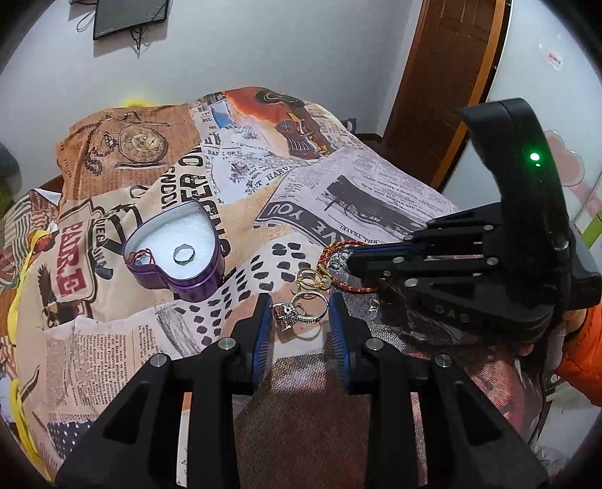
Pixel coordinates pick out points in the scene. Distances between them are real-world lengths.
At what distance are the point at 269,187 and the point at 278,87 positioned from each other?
1.367 metres

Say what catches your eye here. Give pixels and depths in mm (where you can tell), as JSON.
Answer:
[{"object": "wooden door", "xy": [444, 75], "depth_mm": 1185}, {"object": "red-and-gold braided bracelet", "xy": [338, 245]}, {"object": "purple heart-shaped tin", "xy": [203, 280], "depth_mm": 176}, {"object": "silver stone ring", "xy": [301, 312]}]

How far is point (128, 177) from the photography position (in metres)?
0.347

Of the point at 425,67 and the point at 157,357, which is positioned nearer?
the point at 157,357

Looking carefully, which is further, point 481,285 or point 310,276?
point 310,276

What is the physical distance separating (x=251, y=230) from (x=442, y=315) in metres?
0.189

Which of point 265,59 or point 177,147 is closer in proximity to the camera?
point 177,147

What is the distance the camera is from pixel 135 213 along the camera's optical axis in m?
0.223

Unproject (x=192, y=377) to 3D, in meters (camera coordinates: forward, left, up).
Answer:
(0.064, 0.038, -0.047)

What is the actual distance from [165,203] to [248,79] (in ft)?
4.188

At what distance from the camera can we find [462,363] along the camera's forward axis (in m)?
0.107

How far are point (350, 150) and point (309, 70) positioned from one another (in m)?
1.298

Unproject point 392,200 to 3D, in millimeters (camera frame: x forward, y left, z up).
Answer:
(297, -125, 58)

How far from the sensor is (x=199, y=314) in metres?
0.179

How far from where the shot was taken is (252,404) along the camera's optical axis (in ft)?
0.342

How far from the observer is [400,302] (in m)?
0.157

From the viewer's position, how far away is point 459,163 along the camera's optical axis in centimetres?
96.9

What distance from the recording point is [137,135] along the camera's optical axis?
0.393m
